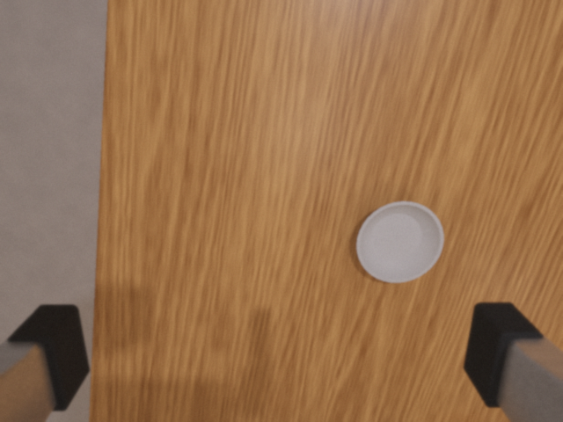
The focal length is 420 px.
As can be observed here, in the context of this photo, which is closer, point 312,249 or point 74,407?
point 312,249

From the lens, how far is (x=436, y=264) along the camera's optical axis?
391 millimetres

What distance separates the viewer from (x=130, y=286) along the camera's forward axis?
1.279ft

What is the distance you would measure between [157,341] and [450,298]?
11.28 inches

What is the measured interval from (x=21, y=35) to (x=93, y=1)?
212mm

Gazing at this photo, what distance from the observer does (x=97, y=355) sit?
0.412 meters

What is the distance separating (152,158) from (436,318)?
0.305 metres

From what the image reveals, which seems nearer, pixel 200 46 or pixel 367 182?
pixel 200 46

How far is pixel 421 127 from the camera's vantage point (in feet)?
1.156

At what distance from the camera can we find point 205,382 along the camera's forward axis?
42.5 centimetres

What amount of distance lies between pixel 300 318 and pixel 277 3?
0.277 m

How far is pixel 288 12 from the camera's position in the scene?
32.3 centimetres

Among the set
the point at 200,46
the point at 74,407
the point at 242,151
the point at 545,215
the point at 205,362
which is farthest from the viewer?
the point at 74,407

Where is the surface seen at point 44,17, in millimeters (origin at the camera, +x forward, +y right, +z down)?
(1074, -607, -497)

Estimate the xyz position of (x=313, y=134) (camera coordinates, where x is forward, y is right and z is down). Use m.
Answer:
(0.352, 0.027, -0.065)

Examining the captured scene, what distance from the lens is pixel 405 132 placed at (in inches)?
13.91

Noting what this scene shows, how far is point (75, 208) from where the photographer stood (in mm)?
1229

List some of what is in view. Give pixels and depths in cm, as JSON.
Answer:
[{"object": "bowl", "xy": [399, 242], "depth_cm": 37.9}]
